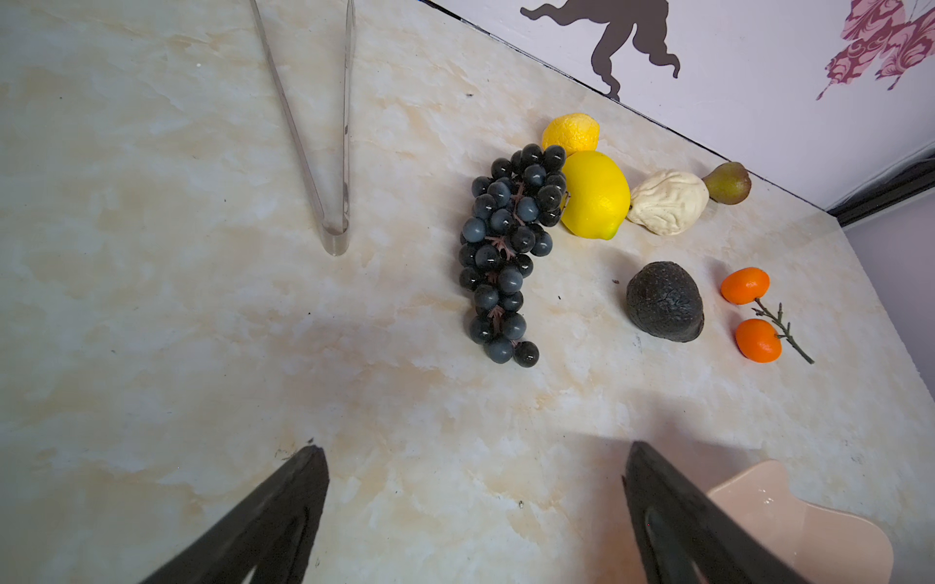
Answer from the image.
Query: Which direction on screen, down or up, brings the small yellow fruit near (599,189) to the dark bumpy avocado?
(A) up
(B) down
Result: B
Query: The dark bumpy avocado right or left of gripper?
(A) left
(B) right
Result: B
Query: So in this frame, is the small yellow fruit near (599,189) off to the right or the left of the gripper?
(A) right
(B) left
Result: A
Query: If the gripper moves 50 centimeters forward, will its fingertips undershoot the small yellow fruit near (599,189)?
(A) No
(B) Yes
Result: A
